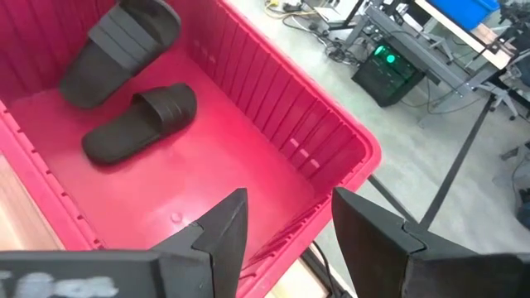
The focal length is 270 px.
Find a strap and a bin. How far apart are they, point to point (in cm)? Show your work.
Strap: at (118, 34), depth ≈ 43.6 cm
Bin: at (271, 141), depth ≈ 64.7 cm
Difference in the image plane ≈ 30.4 cm
Depth difference = 64.7 - 43.6 = 21.1 cm
Total distance = √(difference in the image plane² + depth difference²) = √(30.4² + 21.1²) = 37.0 cm
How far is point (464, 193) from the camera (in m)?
2.432
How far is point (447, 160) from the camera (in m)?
2.643
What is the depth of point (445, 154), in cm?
268.3
